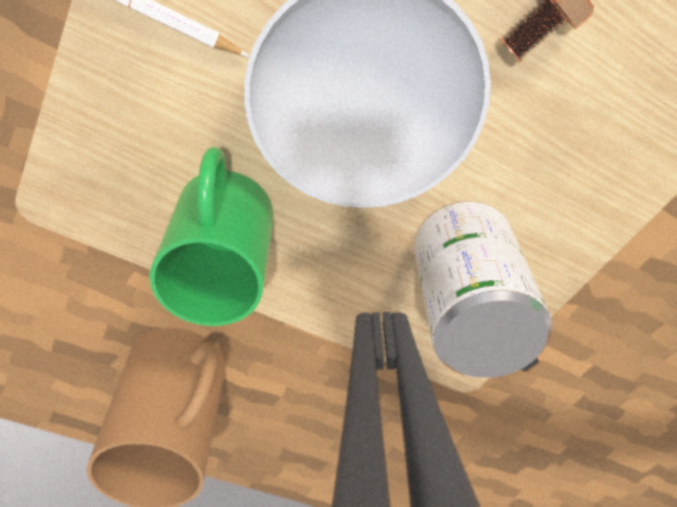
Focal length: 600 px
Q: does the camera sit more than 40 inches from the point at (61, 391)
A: No
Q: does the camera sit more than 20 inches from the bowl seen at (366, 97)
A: No
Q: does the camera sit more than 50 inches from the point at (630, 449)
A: No
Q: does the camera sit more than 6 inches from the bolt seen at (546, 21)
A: Yes
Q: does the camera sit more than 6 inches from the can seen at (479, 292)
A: Yes
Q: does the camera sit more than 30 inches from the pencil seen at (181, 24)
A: No
